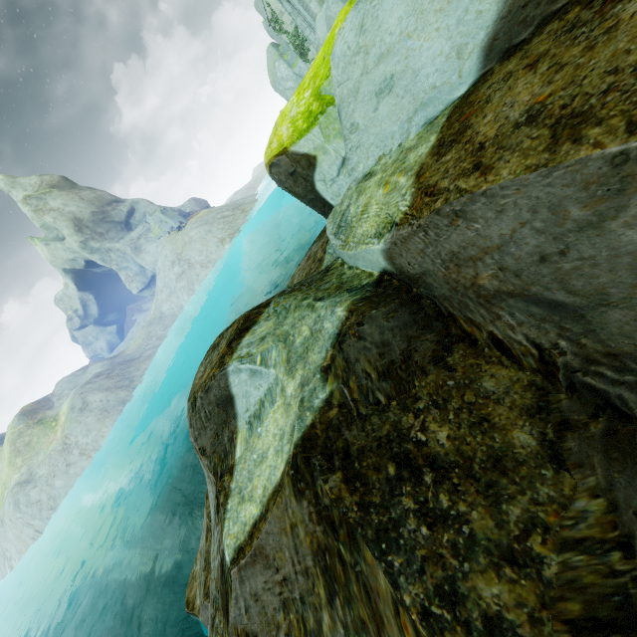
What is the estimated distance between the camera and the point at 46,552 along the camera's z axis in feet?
86.0

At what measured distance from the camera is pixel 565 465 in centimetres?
115

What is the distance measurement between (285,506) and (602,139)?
2097 millimetres

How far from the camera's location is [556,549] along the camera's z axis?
3.42ft

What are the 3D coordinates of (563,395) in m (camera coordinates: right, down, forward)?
(0.97, 0.30, 1.26)

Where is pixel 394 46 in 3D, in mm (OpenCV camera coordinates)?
(499, -1784, 2088)

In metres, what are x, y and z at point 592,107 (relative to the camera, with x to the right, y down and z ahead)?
(0.93, -0.71, 1.08)

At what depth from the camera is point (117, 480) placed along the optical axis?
82.9 ft

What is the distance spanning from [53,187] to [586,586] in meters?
70.8

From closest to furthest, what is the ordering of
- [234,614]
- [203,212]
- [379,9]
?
1. [234,614]
2. [379,9]
3. [203,212]

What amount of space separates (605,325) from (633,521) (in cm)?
63

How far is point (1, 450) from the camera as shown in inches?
1474

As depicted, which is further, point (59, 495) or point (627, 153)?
point (59, 495)

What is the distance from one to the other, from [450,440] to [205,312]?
4203 cm

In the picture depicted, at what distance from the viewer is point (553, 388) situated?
129 centimetres

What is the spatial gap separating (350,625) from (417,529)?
1.73 feet

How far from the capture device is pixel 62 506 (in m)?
26.9

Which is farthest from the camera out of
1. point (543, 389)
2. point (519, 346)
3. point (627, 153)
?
point (519, 346)

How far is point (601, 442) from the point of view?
1.14 meters

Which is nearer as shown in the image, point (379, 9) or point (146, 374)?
point (379, 9)

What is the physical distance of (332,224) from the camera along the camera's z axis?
128 inches

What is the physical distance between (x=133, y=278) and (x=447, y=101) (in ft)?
203

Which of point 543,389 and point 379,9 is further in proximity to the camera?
point 379,9
